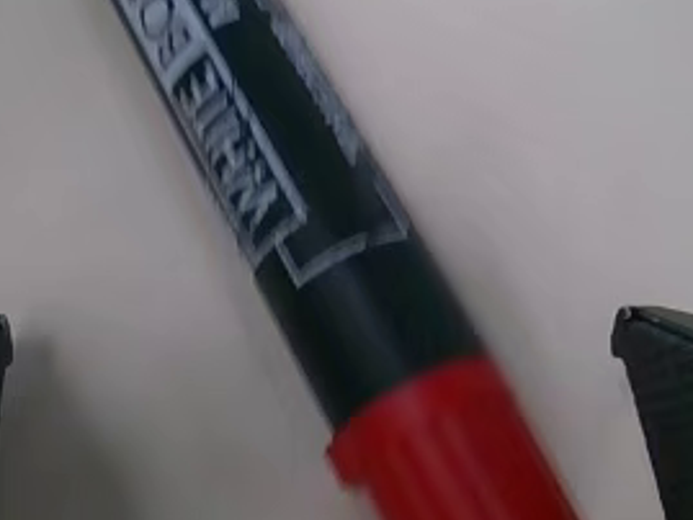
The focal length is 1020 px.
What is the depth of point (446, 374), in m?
0.10
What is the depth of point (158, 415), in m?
0.11
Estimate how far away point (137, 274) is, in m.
0.12
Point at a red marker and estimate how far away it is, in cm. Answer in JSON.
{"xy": [331, 243], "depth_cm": 11.0}
